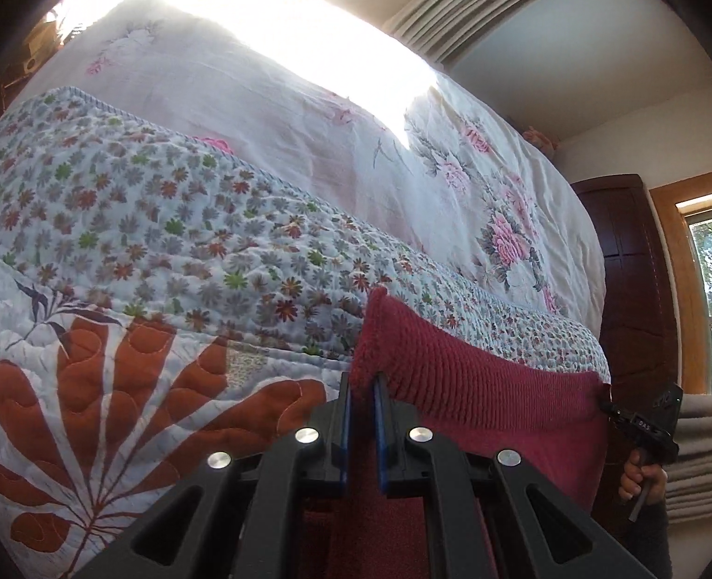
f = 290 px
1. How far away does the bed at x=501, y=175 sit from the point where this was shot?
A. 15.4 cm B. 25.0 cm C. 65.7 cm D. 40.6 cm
C
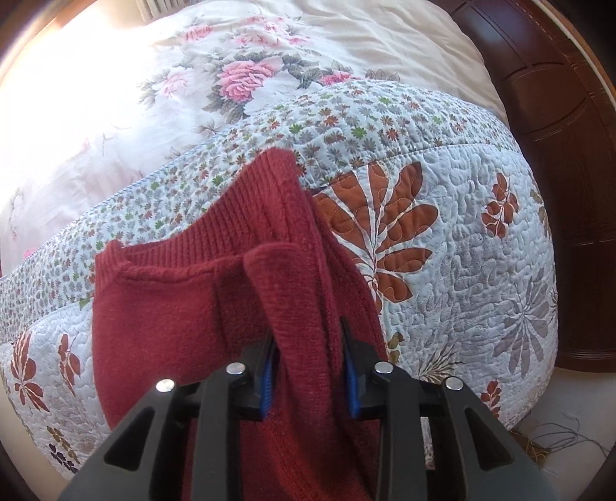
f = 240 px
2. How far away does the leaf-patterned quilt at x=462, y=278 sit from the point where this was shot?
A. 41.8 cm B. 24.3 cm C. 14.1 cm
B
